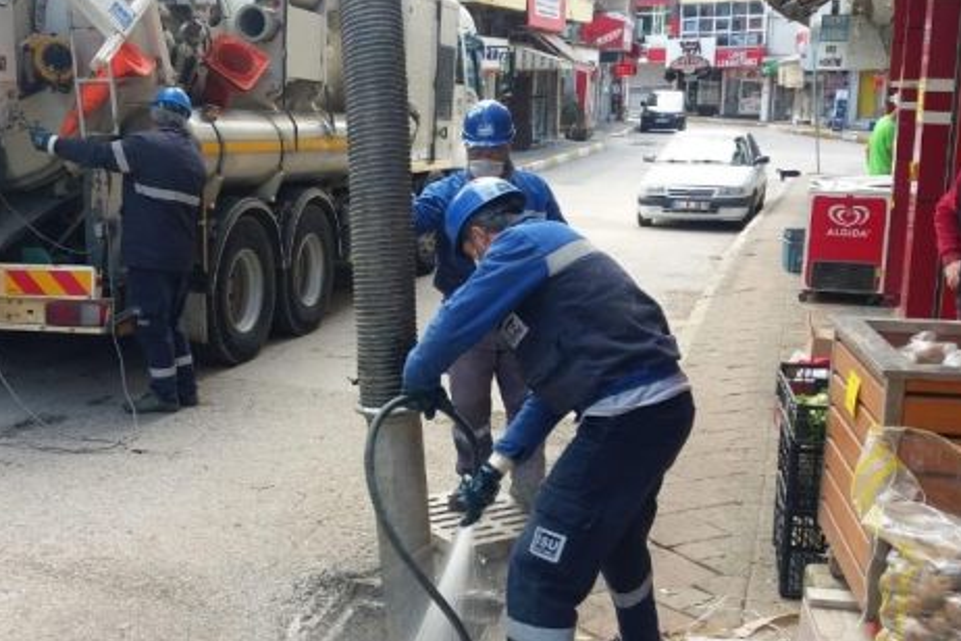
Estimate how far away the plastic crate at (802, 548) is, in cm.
363.6
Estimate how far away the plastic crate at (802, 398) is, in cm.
375.6
